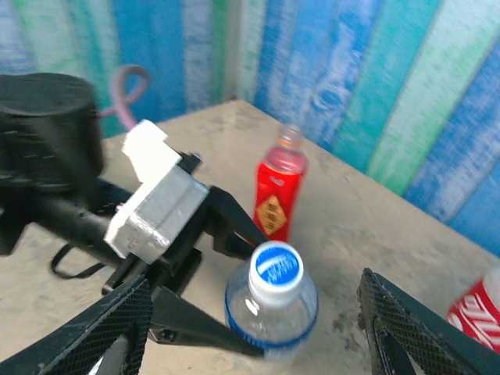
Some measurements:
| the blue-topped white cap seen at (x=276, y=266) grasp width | 1 in |
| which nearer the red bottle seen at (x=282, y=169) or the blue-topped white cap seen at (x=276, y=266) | the blue-topped white cap |
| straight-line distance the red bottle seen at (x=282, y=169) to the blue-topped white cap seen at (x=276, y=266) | 8 in |
